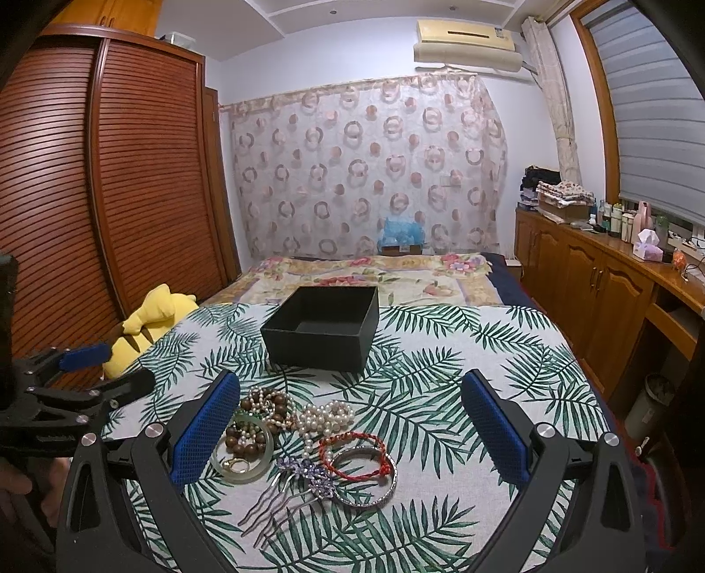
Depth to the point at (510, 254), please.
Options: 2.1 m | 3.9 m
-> 2.1 m
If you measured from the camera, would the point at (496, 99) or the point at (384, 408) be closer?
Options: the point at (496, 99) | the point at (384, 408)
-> the point at (384, 408)
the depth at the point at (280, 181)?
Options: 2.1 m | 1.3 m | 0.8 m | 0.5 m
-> 2.1 m
